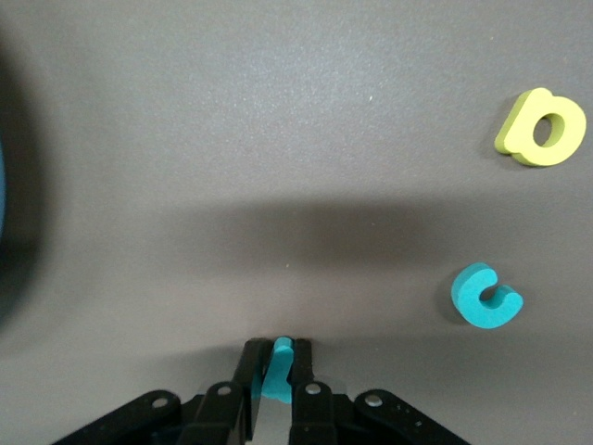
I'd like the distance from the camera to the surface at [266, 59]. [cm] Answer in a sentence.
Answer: Seen from the camera, the surface at [266, 59] lies at a depth of 13.7 cm.
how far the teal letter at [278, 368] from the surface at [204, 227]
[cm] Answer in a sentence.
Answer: From the teal letter at [278, 368] to the surface at [204, 227] it is 6.6 cm.
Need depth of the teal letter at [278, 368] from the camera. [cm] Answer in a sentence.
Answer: The camera is separated from the teal letter at [278, 368] by 14.9 cm.
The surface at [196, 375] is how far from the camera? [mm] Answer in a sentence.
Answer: The surface at [196, 375] sits 162 mm from the camera.
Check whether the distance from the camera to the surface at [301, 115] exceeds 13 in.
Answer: no
